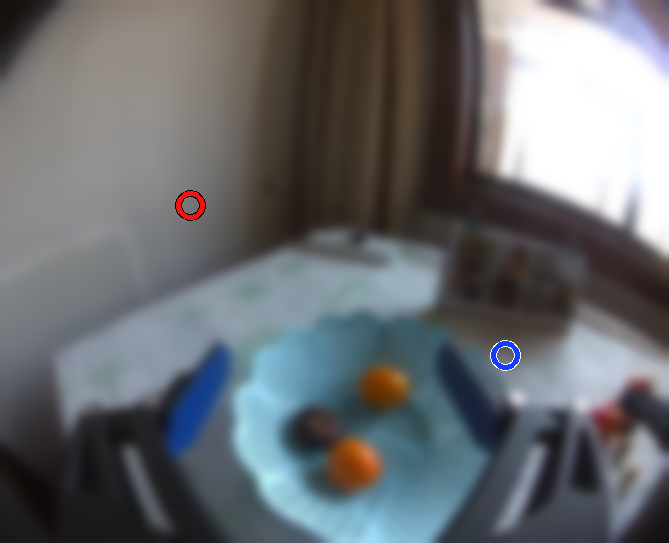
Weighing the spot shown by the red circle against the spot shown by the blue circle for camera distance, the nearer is the spot shown by the blue circle.
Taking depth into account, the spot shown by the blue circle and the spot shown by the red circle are 0.748 m apart.
